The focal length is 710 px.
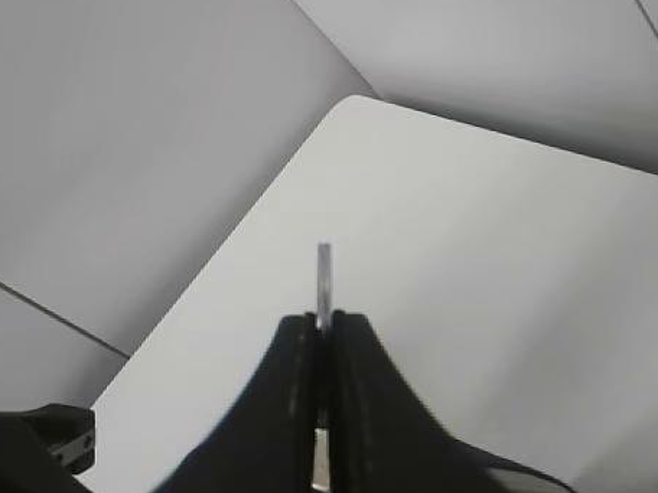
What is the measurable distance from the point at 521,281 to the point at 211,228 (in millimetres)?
397

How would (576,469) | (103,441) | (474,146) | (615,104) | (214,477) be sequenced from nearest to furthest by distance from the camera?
(214,477), (576,469), (615,104), (474,146), (103,441)

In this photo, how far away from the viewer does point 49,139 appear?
646mm

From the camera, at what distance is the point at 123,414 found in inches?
26.72

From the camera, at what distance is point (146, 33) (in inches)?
25.32

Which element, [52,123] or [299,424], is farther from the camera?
[52,123]

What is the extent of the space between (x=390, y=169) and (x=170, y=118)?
0.23 metres

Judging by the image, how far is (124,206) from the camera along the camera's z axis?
2.289ft

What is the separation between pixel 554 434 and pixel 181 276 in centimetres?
47.8

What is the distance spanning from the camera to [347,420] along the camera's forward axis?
8.6 cm

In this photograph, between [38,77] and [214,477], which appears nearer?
[214,477]

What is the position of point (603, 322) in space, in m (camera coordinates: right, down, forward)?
(0.143, 0.039, 0.374)

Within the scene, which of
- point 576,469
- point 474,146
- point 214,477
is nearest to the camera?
point 214,477

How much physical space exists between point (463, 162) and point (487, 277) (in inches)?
4.55

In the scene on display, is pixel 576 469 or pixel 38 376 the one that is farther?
pixel 38 376

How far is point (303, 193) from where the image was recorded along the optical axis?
0.68m

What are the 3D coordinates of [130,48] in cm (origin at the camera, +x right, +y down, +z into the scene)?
(-18.2, -18.2, 64.3)

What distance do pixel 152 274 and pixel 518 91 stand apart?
418mm

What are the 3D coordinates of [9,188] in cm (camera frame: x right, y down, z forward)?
(-29.1, -5.4, 64.8)

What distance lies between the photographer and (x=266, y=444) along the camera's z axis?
3.13 inches

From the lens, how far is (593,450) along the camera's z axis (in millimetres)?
341

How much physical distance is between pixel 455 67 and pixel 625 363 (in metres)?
0.28

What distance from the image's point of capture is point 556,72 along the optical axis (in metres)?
0.45
